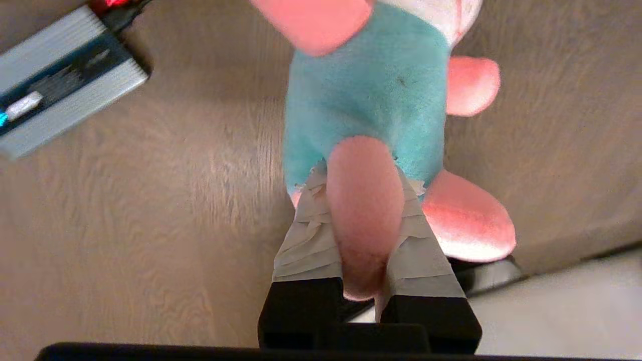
The ribbed silver metal power box at pixel (59, 75) and the spot at pixel (255, 138): which of them is farther from the lens? Tell me briefly.
The spot at pixel (255, 138), I'd say.
please estimate depth for the spot at pixel (58, 68)
Answer in a sentence.
The spot at pixel (58, 68) sits about 40.3 cm away.
Could you estimate how far the spot at pixel (47, 108) is from the camera? Answer in a sentence.
The depth is 41.9 cm.
Tell me how far into the scene the spot at pixel (73, 230) sits, measured from the camera. Tell me briefly.
57.0 cm or so.
Are the camera and the spot at pixel (153, 319) less than 100 cm apart? (yes/no)
Yes.
What is the true 3D distance from the ribbed silver metal power box at pixel (59, 75) to the spot at pixel (73, 230)? Tell me briefly.
Somewhere around 29.2 cm.
What's the 3D distance the spot at pixel (58, 68) to the spot at pixel (471, 139)? Answer in a sentence.
It's about 79.4 cm.
